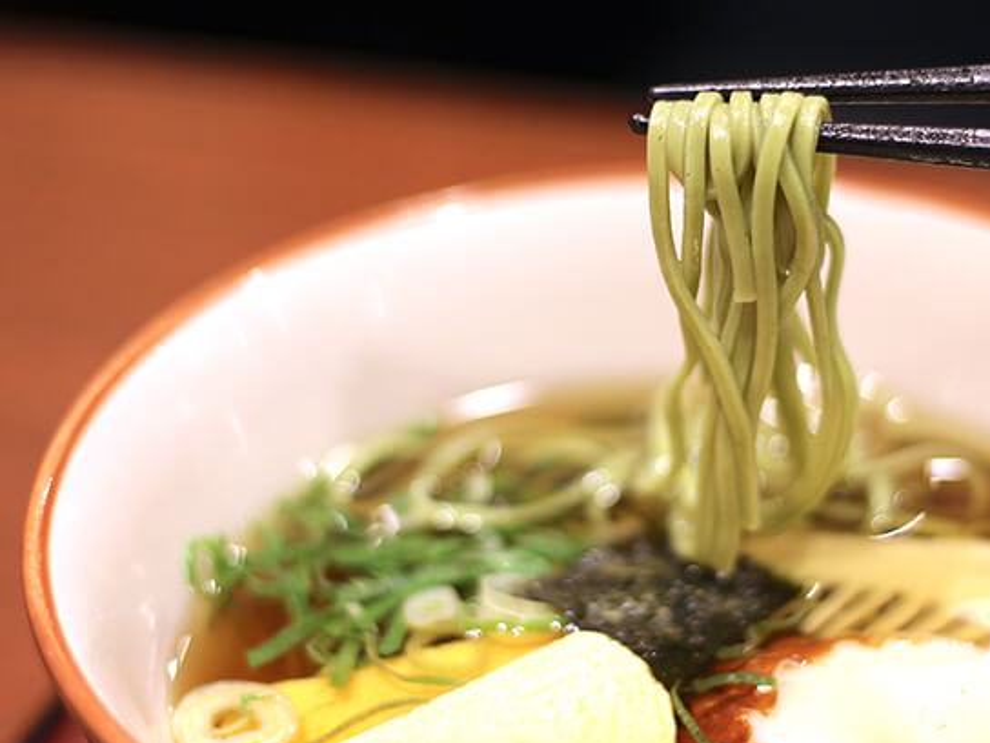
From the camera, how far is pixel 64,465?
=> 247 mm
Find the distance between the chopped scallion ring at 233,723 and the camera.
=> 250 mm
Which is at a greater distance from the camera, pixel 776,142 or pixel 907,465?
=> Pixel 907,465
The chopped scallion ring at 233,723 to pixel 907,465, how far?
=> 124 mm
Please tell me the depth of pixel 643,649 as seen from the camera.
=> 256 mm
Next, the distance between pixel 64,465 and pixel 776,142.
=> 109 mm
